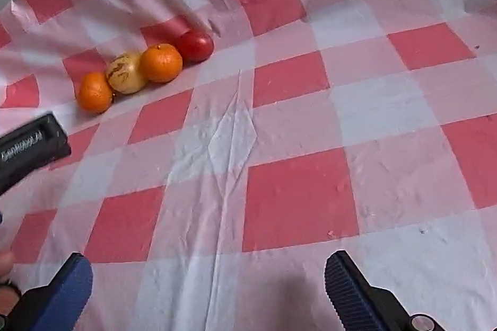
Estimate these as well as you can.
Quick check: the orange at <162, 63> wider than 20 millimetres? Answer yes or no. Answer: yes
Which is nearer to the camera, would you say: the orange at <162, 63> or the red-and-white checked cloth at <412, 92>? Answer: red-and-white checked cloth
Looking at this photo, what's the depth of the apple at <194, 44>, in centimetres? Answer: 30.4
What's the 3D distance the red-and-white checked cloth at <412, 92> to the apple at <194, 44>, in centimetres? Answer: 20.8
